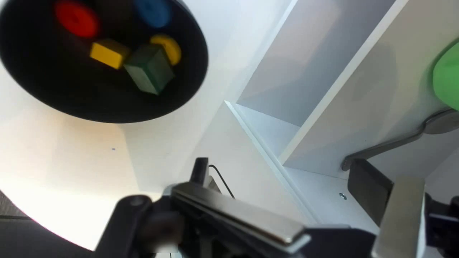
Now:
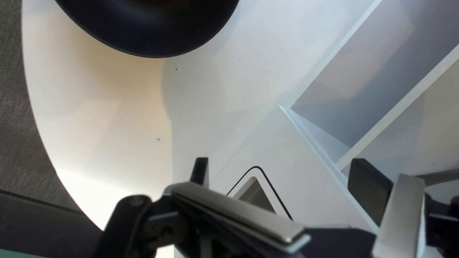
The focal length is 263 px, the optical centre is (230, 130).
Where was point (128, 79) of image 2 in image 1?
hidden
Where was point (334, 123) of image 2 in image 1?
[281, 109]
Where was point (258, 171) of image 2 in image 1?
[213, 170]
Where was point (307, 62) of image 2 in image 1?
[248, 52]
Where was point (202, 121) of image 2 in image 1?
[154, 125]
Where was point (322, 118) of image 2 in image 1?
[268, 107]
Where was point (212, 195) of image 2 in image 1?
on the gripper
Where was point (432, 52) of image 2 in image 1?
[360, 30]
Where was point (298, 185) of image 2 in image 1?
[248, 181]
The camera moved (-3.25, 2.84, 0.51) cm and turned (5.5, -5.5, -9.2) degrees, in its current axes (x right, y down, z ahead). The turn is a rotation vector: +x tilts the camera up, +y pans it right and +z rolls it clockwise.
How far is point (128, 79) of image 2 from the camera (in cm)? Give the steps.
Same point in image 1: hidden, so can't triangulate
Depth by eye ≈ 33.5 cm
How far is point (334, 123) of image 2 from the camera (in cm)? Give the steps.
Same point in image 1: (281, 109)
Lens distortion: small
Without the rotation = (281, 109) rotated by (-5.5, 5.5, 9.2) degrees = (308, 145)
Parallax in x = 308 - 334 = -26 px
Pixels from centre = 308 - 230 = 78 px
Depth = (focal length · move right - pixels from centre · move ahead) / parallax = (263 · (-3.25) - 78 · 0.51) / (-26) = (-854.75 - 39.78) / (-26) = -894.53 / (-26) = 34.4 cm
